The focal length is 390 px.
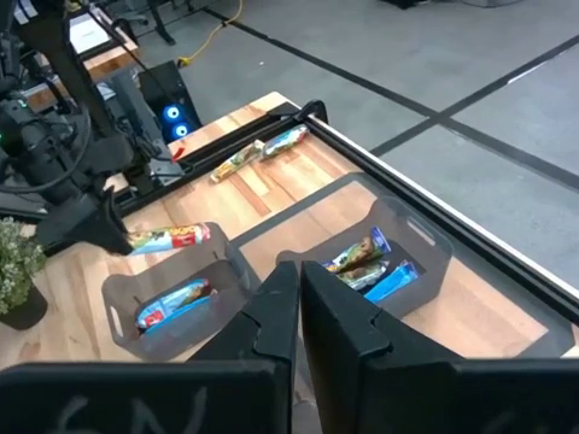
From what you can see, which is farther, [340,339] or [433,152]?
[433,152]

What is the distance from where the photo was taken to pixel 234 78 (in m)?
3.148

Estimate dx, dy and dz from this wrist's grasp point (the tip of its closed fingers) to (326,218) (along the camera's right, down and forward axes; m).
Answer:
(0.057, -0.015, 0.564)

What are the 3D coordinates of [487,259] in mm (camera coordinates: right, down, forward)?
(271, 58, 552)

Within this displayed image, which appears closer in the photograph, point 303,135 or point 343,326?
point 343,326

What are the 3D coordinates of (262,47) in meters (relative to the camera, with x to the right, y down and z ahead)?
(-0.242, -1.500, 3.457)

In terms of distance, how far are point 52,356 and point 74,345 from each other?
0.036 m

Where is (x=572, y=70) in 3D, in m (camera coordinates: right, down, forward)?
(1.583, -0.822, 2.268)

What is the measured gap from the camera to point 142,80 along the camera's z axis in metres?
2.172

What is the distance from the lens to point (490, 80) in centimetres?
236.9

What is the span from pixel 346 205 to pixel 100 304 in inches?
17.66

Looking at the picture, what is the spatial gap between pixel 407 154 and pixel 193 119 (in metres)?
1.180

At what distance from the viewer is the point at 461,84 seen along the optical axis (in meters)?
2.391

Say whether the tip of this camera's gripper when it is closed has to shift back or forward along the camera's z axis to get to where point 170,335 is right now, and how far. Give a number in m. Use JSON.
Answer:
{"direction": "forward", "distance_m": 0.414}

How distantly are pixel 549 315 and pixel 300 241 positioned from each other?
34.4 centimetres

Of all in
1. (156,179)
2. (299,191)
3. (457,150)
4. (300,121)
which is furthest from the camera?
(457,150)

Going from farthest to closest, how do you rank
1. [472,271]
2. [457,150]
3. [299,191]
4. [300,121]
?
[457,150], [300,121], [299,191], [472,271]

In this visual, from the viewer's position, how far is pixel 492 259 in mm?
547

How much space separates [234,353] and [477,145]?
2176 mm

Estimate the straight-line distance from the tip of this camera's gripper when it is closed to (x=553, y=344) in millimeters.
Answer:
476

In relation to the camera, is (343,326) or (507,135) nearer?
(343,326)

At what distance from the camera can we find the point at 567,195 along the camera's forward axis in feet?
5.442

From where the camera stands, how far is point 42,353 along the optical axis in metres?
0.597

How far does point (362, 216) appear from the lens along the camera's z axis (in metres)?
0.661

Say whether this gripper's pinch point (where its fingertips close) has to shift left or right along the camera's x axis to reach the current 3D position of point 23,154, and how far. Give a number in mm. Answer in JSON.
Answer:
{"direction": "left", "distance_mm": 268}

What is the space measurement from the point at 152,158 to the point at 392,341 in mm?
837

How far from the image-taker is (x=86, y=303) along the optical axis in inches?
25.69
